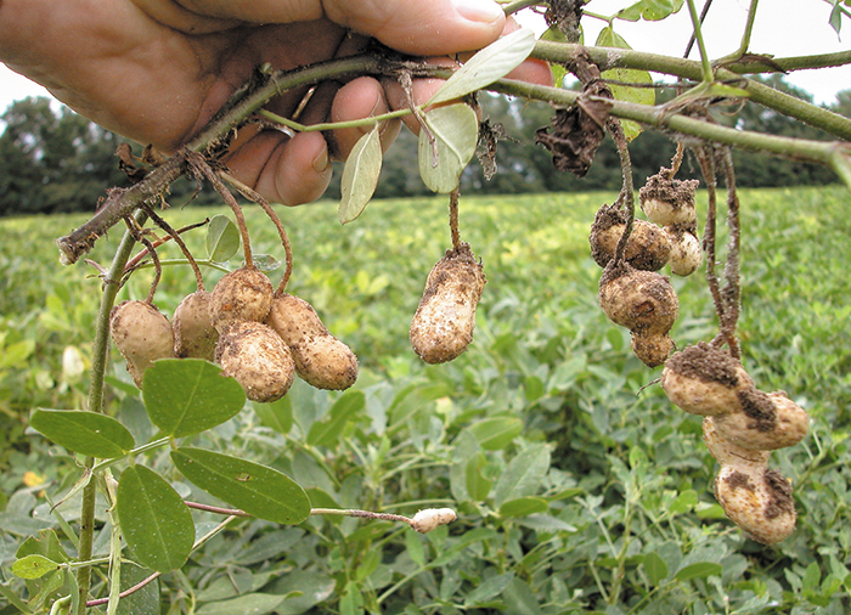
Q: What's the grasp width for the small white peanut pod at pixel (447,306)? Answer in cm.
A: 1.7
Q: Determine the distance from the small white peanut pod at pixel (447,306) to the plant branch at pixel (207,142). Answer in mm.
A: 102
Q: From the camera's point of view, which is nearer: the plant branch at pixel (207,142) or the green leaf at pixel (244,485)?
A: green leaf
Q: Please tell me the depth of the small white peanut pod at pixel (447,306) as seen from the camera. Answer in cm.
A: 24.5
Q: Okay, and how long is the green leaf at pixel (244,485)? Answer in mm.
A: 43
